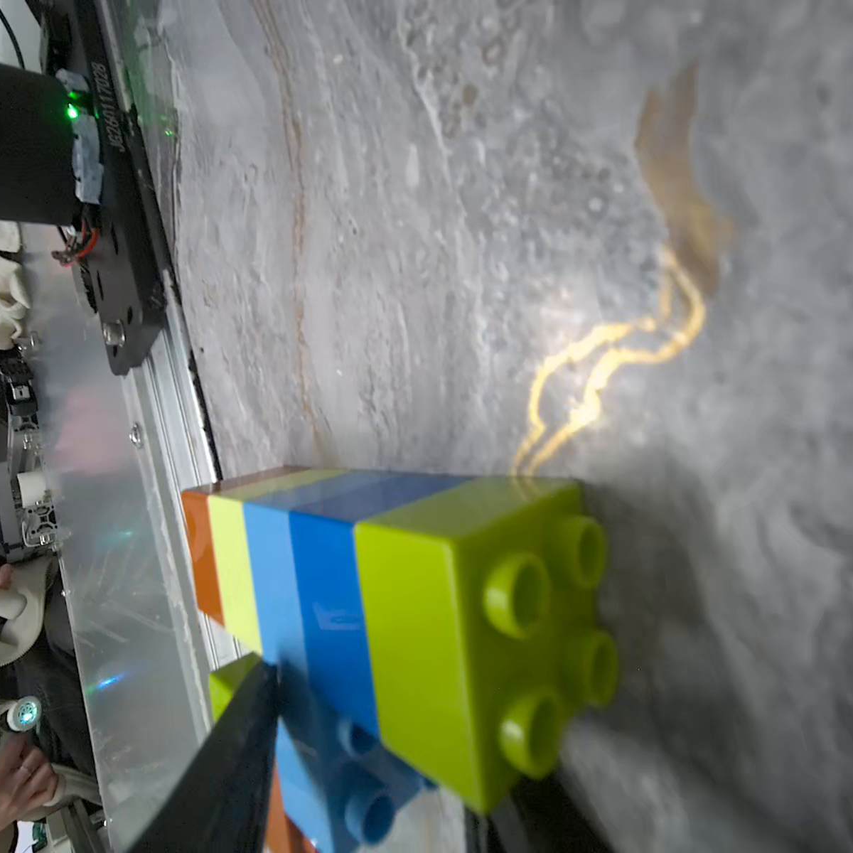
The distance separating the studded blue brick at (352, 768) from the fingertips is 0.6 in.
